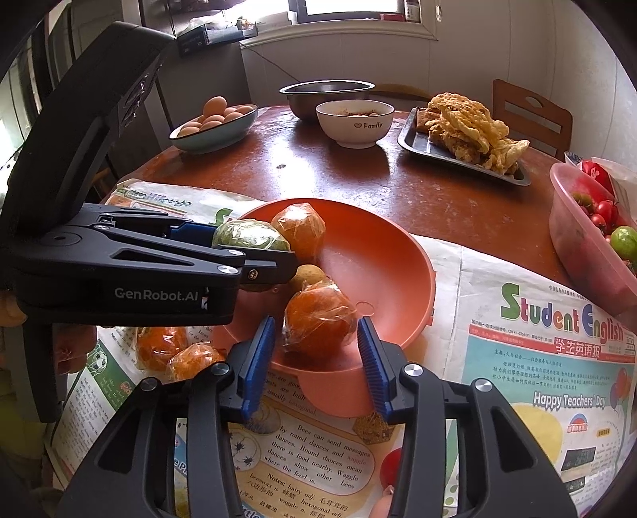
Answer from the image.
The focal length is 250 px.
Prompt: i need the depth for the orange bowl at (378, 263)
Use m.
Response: Measured from the camera, the orange bowl at (378, 263) is 0.172 m away.

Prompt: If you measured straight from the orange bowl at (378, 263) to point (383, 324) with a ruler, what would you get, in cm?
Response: The vector from the orange bowl at (378, 263) to point (383, 324) has a length of 4.8 cm.

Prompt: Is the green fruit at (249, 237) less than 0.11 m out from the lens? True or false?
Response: false

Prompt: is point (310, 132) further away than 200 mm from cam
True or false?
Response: true

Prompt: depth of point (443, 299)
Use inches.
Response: Point (443, 299) appears at a camera distance of 6.1 in.

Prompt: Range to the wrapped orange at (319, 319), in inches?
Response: The distance between the lens and the wrapped orange at (319, 319) is 4.4 in.

